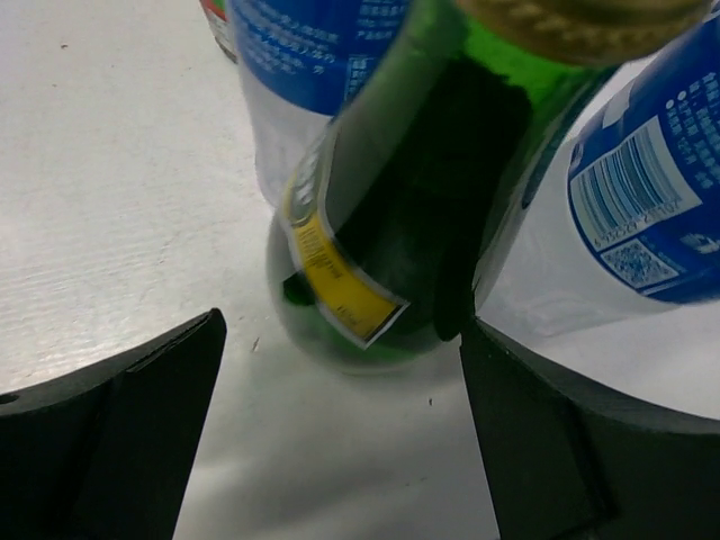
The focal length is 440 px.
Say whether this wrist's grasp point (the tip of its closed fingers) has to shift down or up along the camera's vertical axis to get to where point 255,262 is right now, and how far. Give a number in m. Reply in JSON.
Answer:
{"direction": "up", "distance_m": 0.022}

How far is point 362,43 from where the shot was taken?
0.097m

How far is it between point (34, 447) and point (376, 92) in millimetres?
72

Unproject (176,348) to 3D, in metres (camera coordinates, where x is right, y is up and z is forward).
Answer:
(-0.047, -0.019, 0.112)

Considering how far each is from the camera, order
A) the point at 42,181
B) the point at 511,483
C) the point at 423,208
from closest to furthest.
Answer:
the point at 423,208 → the point at 511,483 → the point at 42,181

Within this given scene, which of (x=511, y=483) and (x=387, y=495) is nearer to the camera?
(x=511, y=483)

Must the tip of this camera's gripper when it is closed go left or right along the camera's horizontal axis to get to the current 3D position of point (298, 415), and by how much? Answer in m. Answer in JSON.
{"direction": "left", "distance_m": 0.020}

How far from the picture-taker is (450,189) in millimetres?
68

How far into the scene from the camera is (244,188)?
0.214 meters

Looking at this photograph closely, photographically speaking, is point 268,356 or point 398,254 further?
point 268,356

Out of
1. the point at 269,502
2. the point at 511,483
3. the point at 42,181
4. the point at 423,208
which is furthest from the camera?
the point at 42,181

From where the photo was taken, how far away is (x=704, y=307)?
236 millimetres

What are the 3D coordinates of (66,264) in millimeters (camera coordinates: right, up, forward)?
(-129, 4, 192)

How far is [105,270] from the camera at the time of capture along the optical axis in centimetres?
19.4

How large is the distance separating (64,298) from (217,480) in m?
0.102

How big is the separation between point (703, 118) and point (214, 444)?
190 mm

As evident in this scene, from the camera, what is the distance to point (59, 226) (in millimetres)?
196

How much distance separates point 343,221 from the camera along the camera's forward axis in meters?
0.081

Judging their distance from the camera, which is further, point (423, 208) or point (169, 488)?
point (169, 488)

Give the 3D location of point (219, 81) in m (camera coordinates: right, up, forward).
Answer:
(-0.072, 0.100, 0.228)

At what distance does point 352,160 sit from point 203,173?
0.162 m

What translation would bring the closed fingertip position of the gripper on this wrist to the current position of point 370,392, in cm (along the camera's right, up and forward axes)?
(1.1, -3.6, 4.7)

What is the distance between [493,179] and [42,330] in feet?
0.646

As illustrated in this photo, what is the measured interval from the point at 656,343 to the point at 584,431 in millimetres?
198

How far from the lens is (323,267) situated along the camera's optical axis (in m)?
0.092

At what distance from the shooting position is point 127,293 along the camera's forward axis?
193mm

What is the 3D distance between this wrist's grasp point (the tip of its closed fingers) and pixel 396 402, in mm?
67
